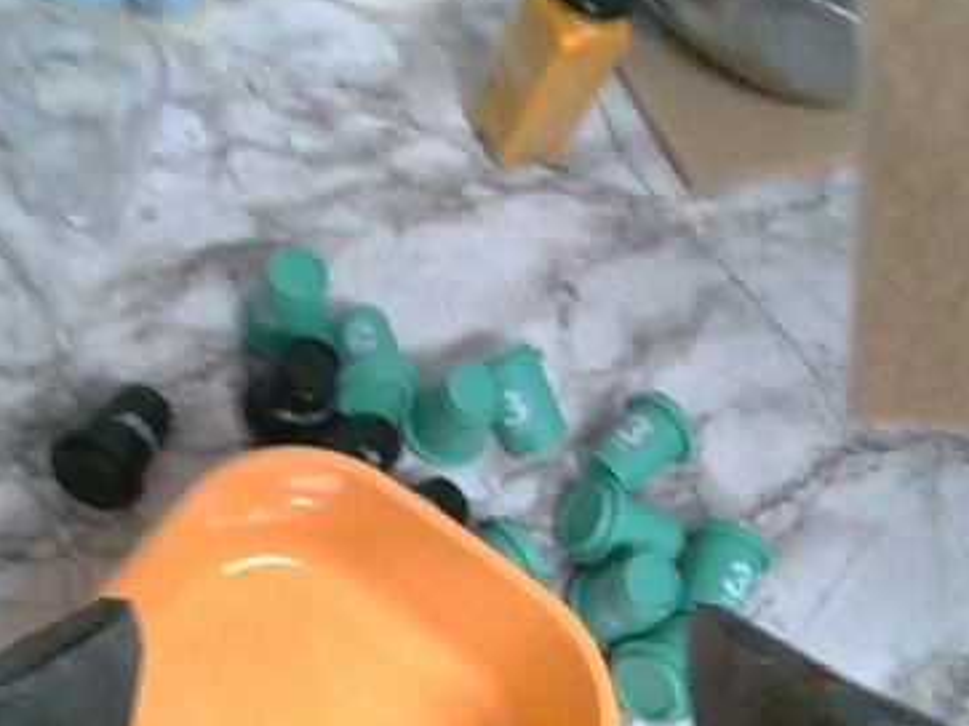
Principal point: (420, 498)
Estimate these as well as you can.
Please provide the x, y, z coordinates, in cm, of the amber bottle in a frame centered at the closed fingertips of the gripper and aligned with the camera (x right, y down, z forward).
[7.0, -21.8, 30.4]
